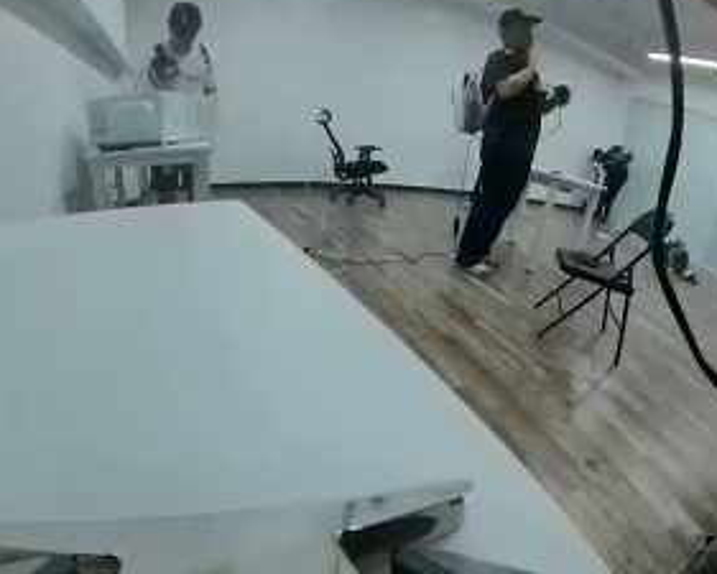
1. Guess how far the surface at x=361, y=131 is from the lens. In m, please. Number only.
5.09
2. What's the depth to the surface at x=491, y=480 (m)? Number only.
0.16
3. Let me check the distance from the surface at x=491, y=480 to the surface at x=552, y=452. In m, please. Number only.
1.39
4. How much is the distance from the surface at x=220, y=19 to the surface at x=72, y=49 (m)? Number only.
2.89
5. Estimate the extra distance from the camera to the surface at x=220, y=19 compared with the surface at x=241, y=360. In m, please. Number only.
3.84
